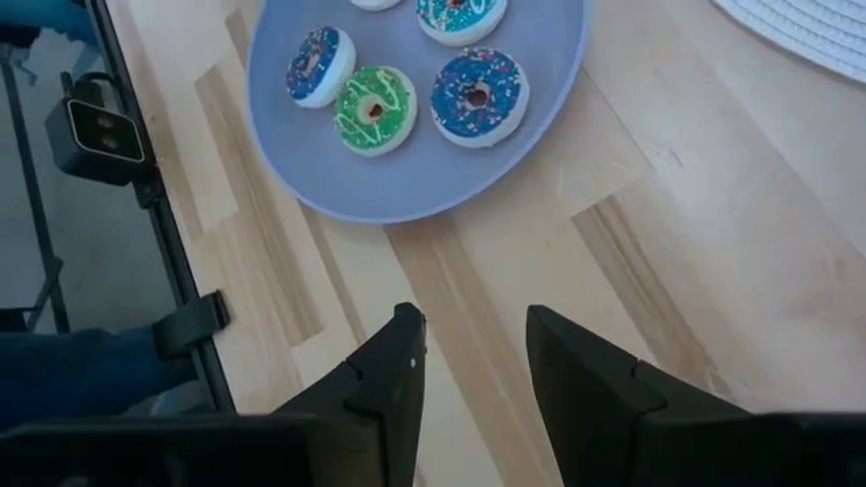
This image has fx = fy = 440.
Prompt: vertically in the picture, does the blue-iced donut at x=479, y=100 go down or up to reach the purple plate at x=401, y=187?
Response: down

Prompt: Does the blue-iced donut stay within the width that fits between gripper fingers opened to 100 mm?
Response: yes

